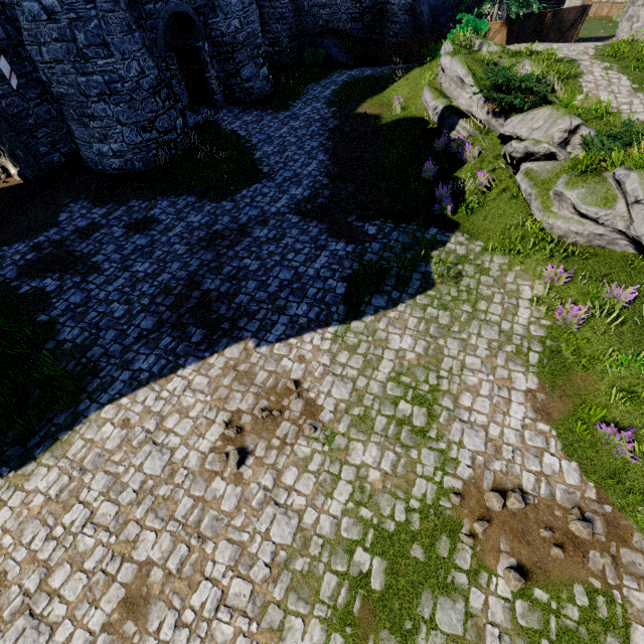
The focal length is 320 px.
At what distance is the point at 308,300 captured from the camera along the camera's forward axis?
8.60 metres

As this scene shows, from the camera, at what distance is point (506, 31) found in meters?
18.6

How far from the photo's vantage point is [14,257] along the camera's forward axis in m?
10.7

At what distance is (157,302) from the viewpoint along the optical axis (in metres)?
9.06

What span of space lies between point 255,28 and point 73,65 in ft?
33.8

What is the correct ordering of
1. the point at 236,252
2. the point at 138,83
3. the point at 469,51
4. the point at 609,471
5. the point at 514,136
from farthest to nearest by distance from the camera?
the point at 469,51 → the point at 138,83 → the point at 514,136 → the point at 236,252 → the point at 609,471

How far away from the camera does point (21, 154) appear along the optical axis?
13070mm

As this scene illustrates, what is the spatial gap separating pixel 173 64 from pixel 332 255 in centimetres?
1835

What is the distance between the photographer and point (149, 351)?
7.93 meters

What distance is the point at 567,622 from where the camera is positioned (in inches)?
185

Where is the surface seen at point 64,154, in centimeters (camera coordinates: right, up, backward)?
(-1120, 730, -1402)

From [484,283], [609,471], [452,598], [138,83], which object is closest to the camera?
[452,598]

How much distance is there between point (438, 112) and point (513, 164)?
577 cm

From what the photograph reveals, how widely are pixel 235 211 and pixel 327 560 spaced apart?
428 inches

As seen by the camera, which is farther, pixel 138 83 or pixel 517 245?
pixel 138 83

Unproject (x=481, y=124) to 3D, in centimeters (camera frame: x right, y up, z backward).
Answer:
(601, 745, -1213)

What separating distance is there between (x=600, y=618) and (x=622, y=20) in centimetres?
2459

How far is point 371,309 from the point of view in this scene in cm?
835

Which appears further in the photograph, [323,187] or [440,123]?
[440,123]

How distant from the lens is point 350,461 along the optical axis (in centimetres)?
613

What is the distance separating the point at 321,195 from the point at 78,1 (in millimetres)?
9612

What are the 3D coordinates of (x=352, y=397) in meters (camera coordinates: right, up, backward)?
(0.66, -1.63, -6.90)
